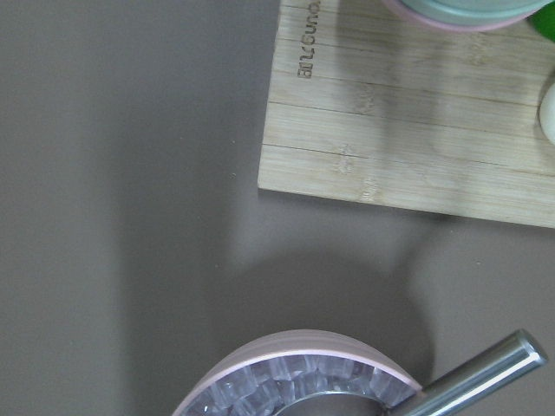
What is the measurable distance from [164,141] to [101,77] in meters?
0.069

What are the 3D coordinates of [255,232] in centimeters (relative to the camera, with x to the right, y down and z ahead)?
(-1.9, 2.1, 32.6)

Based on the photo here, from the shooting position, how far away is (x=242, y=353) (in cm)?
25.9

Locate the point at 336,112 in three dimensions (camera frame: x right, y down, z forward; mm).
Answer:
(43, -70, 295)

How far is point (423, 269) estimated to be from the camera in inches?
12.83

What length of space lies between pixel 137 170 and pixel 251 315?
0.151 metres

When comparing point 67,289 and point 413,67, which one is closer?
point 413,67

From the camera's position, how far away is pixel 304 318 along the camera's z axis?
335 millimetres

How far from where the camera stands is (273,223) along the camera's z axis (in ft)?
1.064

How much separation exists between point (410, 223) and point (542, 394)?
0.190 metres

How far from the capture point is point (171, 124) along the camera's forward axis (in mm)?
315

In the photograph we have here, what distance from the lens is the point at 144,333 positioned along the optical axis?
341 mm

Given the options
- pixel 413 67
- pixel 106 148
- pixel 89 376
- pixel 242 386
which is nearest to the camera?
pixel 242 386

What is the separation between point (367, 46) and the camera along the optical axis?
288 millimetres

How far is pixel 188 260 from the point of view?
33.1cm

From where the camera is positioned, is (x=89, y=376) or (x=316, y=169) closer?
(x=316, y=169)

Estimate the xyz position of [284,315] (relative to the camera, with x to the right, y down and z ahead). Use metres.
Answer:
(0.005, 0.091, 0.335)

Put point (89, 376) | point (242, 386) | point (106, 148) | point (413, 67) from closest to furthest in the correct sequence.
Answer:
point (242, 386) → point (413, 67) → point (106, 148) → point (89, 376)

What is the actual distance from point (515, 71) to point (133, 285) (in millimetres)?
338

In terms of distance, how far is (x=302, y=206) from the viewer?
321mm

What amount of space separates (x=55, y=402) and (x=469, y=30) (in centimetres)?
43.1

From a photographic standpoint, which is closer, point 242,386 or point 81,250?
point 242,386

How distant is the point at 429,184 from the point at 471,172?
32 mm
